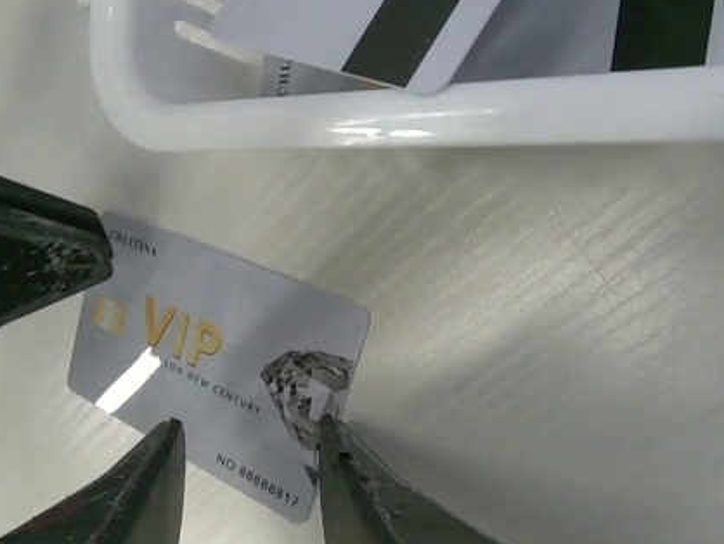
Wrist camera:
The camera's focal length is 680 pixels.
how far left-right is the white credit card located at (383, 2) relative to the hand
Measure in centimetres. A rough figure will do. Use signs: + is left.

-2

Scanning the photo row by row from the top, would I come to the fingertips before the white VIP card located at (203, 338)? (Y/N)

N

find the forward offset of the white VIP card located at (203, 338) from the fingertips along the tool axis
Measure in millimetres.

30

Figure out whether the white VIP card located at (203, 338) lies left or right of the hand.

left

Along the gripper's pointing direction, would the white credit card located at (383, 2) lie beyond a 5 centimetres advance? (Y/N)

N

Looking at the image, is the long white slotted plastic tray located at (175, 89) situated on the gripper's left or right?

left

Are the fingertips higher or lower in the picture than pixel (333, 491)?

higher

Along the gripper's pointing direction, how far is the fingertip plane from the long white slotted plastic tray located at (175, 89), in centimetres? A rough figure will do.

4

